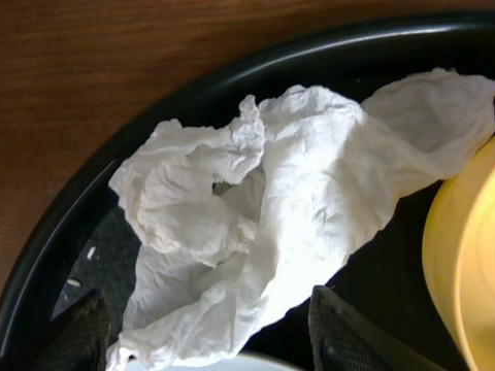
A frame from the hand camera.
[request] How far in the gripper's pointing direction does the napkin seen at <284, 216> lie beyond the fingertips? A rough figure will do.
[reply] 1in
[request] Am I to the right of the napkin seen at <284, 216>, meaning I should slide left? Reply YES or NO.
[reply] NO
